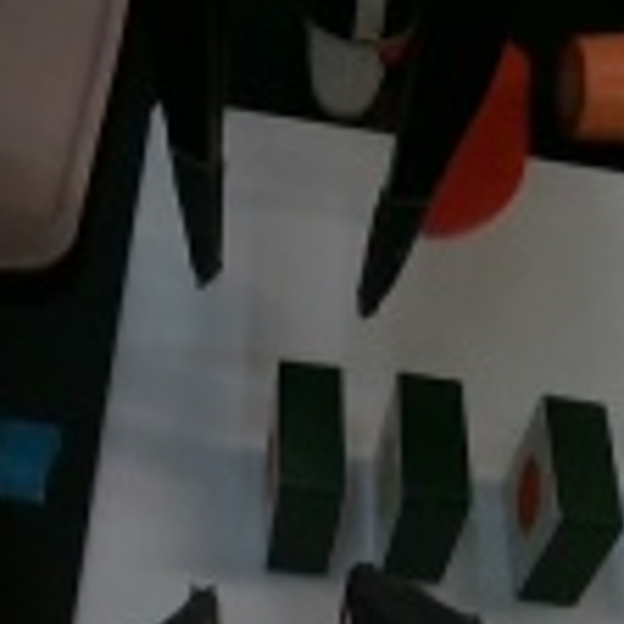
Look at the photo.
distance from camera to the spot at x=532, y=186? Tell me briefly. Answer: Maybe 34.4cm.
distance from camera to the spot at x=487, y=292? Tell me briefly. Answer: Maybe 31.1cm.
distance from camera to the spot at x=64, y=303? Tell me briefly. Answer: Maybe 28.6cm.
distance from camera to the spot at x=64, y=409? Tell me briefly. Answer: Maybe 26.3cm.
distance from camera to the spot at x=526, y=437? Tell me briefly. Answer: Maybe 25.3cm.
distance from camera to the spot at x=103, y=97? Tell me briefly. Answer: Maybe 32.9cm.
